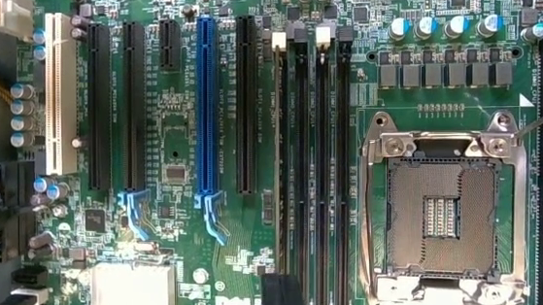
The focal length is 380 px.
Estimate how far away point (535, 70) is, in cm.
18.0
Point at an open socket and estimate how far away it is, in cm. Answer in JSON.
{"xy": [444, 215], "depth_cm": 18.7}
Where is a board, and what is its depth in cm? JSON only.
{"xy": [172, 127], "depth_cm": 20.8}
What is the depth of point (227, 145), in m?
0.204
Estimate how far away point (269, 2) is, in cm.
19.9
